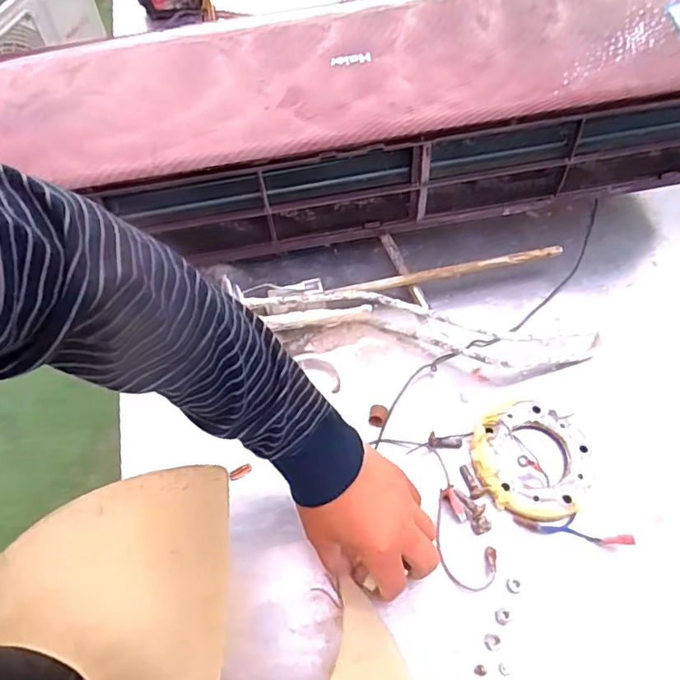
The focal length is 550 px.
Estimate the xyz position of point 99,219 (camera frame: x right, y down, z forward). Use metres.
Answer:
(-0.125, -0.062, 0.284)

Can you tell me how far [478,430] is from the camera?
1.883 ft

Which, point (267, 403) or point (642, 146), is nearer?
point (267, 403)

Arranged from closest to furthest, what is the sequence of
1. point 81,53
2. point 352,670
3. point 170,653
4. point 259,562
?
point 170,653 → point 352,670 → point 259,562 → point 81,53

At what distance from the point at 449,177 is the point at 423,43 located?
0.689 feet

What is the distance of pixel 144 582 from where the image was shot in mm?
378

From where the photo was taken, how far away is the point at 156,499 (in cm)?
40.9

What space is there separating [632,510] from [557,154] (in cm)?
39.5

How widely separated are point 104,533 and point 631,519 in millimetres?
483

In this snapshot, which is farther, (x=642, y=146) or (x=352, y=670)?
(x=642, y=146)

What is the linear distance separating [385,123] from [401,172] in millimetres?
64

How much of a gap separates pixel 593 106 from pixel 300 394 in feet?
1.430

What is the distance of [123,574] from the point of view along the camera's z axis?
390 mm

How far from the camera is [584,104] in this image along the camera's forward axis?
571 mm

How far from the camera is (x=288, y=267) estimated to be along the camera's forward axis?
2.297 feet

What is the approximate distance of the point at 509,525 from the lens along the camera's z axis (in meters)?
0.538

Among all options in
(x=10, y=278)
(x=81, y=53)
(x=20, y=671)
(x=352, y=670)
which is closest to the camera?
(x=10, y=278)

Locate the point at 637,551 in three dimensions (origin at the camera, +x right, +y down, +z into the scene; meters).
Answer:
(0.286, 0.204, 0.528)

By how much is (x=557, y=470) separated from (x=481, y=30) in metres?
0.532

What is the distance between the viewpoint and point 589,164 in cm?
64.9

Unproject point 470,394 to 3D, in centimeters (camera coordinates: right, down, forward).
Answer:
(14.4, 6.0, 60.6)

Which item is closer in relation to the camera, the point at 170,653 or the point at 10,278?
the point at 10,278

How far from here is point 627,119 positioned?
24.70 inches
